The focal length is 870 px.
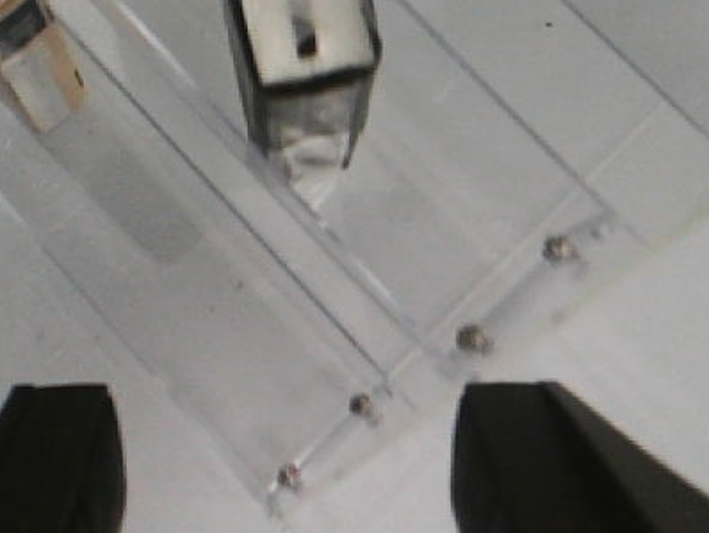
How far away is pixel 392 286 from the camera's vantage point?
30.6cm

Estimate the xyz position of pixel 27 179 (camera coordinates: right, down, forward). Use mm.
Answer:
(-113, -30, 295)

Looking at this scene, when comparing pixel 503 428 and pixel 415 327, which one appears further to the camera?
pixel 415 327

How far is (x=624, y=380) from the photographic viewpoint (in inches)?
12.29

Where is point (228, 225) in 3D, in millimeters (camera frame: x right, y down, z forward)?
(-44, -14, 302)

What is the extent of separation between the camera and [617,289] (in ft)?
1.040

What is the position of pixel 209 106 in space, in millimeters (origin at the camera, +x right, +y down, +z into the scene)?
(-52, -57, 308)

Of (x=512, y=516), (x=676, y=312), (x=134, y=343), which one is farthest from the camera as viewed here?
(x=676, y=312)

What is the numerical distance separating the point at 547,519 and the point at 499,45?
0.258 m

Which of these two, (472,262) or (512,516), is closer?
(512,516)

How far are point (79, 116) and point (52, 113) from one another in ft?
0.050

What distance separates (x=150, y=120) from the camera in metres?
0.304

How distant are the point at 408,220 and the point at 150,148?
9.4 centimetres

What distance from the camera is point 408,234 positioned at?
12.20 inches

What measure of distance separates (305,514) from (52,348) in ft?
0.327

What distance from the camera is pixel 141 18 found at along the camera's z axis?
30.9 centimetres

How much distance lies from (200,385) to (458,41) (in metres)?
0.155

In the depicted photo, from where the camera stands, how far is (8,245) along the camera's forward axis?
291mm

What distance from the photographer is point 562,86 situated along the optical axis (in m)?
0.327

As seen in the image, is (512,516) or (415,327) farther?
(415,327)

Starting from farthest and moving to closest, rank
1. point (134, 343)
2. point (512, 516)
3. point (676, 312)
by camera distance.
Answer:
point (676, 312)
point (134, 343)
point (512, 516)

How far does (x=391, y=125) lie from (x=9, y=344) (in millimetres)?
152

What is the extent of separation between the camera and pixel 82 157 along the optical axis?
29.9 centimetres
